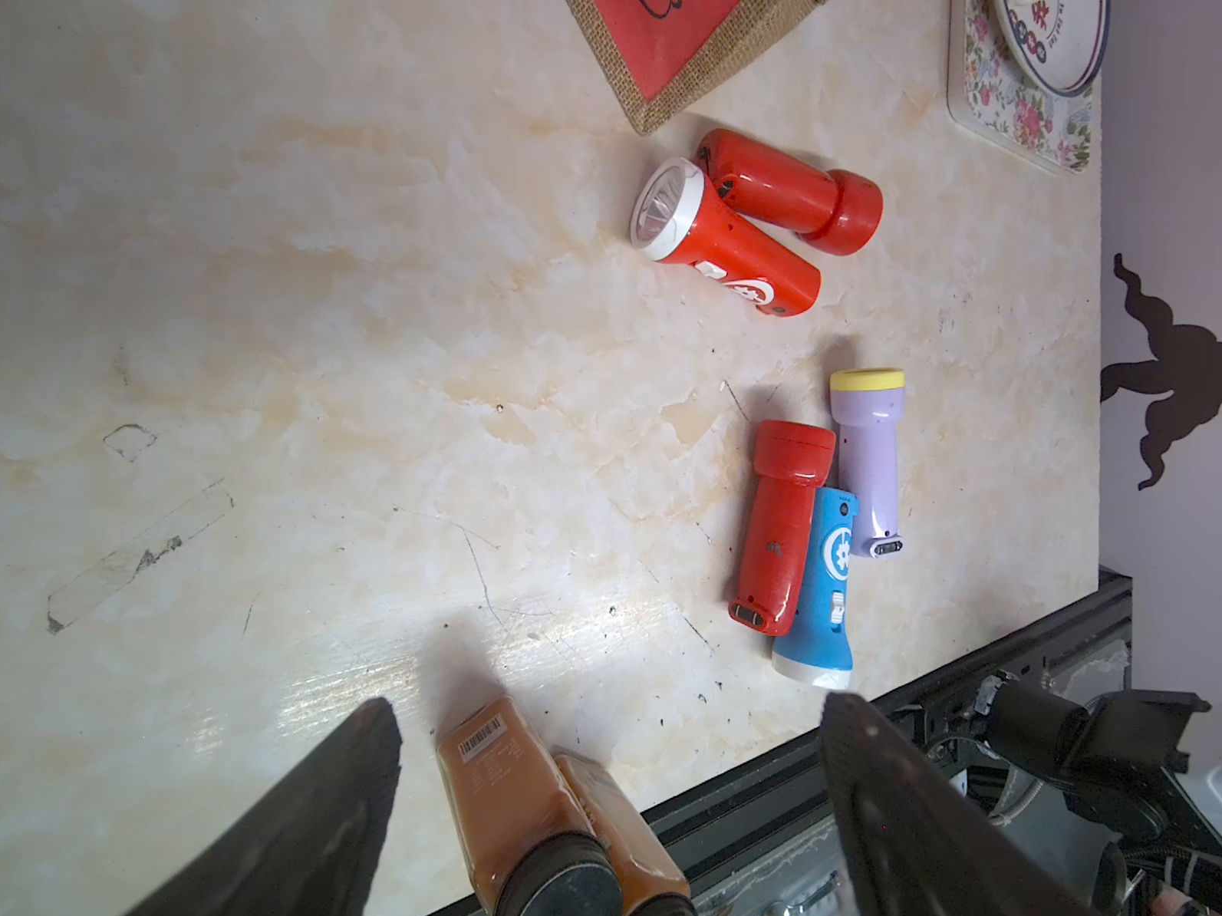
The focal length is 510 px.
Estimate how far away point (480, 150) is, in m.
0.250
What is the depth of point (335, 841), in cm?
7.9
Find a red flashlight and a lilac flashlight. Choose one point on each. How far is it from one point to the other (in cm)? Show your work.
Red flashlight: at (791, 455), depth: about 30.5 cm
Lilac flashlight: at (867, 394), depth: about 33.4 cm
Offset across the image: about 7.0 cm
Depth offset = 33.4 - 30.5 = 2.9 cm
Total distance = sqrt(offset across the image^2 + depth offset^2) = sqrt(7.0^2 + 2.9^2) = 7.6 cm
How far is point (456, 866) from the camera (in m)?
0.257
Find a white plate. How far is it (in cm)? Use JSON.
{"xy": [1056, 30], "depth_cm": 47.7}
